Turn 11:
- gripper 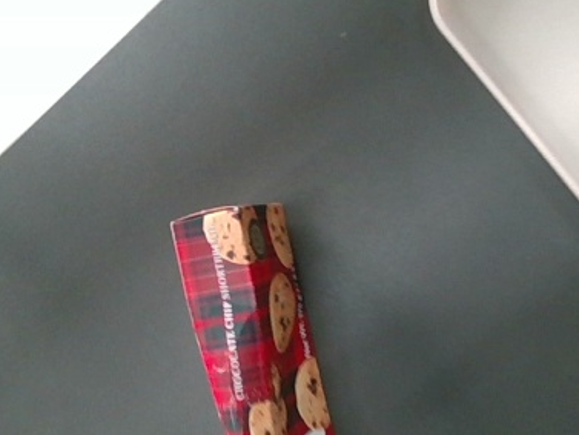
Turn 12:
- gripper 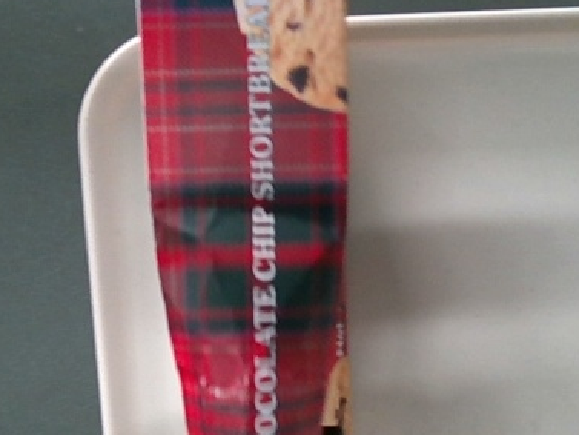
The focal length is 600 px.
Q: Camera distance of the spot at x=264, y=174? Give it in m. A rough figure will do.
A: about 0.11 m
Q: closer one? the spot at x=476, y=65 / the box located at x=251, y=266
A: the box located at x=251, y=266
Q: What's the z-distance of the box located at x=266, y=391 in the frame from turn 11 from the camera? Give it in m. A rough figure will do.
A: about 0.31 m
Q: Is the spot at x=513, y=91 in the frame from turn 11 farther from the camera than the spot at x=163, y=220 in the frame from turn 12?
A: yes
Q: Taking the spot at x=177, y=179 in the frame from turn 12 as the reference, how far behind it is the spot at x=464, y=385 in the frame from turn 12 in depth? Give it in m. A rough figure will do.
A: about 0.07 m
